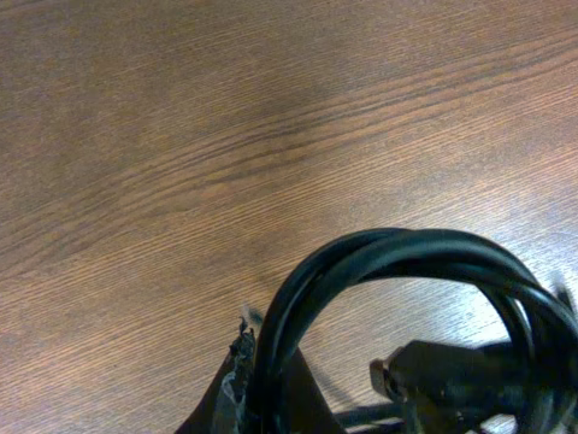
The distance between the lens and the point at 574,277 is 31 cm.
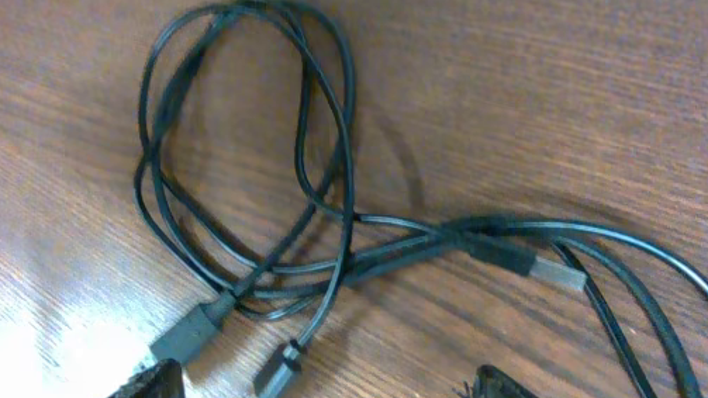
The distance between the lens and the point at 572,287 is 14 cm.
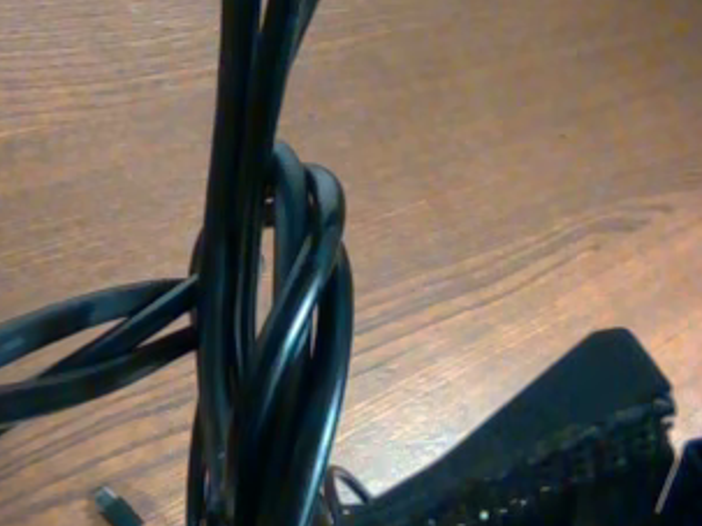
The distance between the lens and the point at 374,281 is 41 cm.
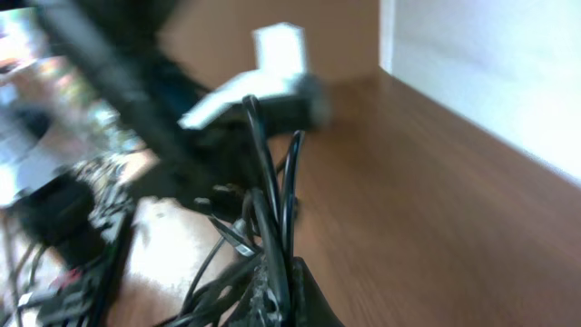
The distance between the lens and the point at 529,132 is 53 cm.
